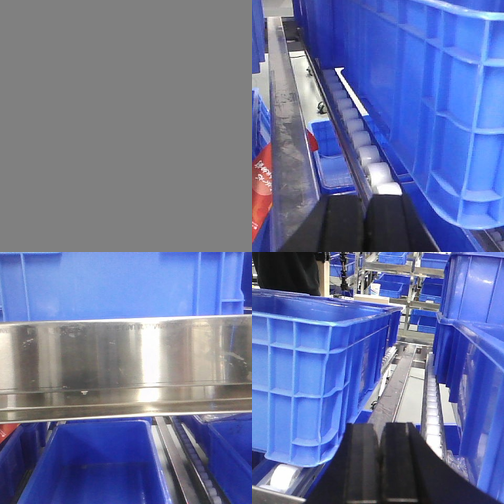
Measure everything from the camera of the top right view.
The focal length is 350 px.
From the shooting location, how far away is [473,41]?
22.3 cm

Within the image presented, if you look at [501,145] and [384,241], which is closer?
[384,241]

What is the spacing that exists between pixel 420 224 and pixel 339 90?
0.47m

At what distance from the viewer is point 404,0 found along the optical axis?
306 mm

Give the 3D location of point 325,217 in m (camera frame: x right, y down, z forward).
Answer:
(-0.014, 0.025, 0.095)

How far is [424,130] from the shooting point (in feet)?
0.99

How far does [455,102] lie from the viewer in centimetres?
25.5

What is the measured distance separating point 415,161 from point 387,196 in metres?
0.22

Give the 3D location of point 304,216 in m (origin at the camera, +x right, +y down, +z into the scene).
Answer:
(-0.059, 0.074, 0.280)

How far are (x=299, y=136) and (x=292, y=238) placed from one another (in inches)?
11.26

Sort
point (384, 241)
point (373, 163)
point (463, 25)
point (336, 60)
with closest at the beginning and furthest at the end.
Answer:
point (384, 241) < point (463, 25) < point (373, 163) < point (336, 60)

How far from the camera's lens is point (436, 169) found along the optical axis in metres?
0.29

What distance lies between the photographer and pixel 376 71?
0.43 metres

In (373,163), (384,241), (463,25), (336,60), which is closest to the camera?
(384,241)

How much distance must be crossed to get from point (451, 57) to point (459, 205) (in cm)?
11.2

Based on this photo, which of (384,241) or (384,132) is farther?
(384,132)

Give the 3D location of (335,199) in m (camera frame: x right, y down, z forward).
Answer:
(-0.013, 0.022, 0.105)

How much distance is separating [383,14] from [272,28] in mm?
480

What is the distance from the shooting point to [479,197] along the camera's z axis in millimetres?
264

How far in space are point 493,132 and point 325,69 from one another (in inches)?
17.84

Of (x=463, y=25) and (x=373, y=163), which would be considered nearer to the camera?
(x=463, y=25)

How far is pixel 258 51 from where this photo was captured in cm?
59.4

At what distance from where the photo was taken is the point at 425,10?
0.864ft
